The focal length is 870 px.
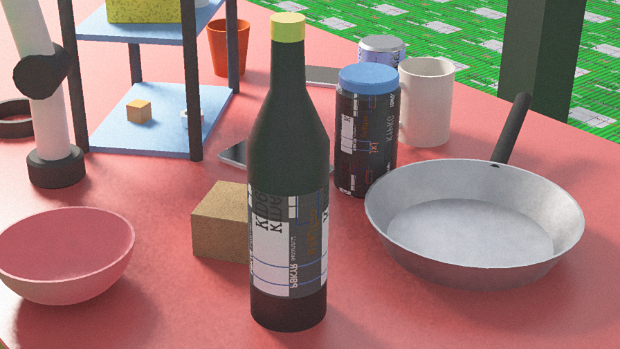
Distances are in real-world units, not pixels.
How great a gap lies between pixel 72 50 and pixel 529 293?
2.074ft

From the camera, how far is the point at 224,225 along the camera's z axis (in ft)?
3.029

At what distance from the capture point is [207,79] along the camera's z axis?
4.632ft

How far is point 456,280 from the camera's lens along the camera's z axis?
89.0cm

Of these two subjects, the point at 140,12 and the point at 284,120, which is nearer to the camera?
the point at 284,120

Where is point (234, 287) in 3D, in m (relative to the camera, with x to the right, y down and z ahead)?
(-0.079, 0.117, 0.902)

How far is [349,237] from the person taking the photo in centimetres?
99.1

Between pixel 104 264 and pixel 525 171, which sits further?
pixel 525 171

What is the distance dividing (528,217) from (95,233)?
1.629 feet

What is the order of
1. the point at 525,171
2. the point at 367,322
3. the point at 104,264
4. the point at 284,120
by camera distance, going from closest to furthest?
the point at 284,120 → the point at 367,322 → the point at 104,264 → the point at 525,171

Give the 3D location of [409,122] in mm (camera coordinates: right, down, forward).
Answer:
(137, -70, 1189)

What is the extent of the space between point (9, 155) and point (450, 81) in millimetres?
599

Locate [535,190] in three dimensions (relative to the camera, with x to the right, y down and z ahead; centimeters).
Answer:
(26.6, 1.9, 102.9)

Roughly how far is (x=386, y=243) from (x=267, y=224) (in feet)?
0.607

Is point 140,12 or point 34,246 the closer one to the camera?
point 34,246

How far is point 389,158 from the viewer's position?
1049 millimetres

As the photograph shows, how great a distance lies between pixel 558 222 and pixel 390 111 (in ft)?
0.751

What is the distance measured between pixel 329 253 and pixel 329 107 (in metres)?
0.403

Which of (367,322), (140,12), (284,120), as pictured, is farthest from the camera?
(140,12)

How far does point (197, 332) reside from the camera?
0.837 m

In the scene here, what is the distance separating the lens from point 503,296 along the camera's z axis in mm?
893

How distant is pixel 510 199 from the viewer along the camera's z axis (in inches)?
41.21

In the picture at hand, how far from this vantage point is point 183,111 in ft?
4.051
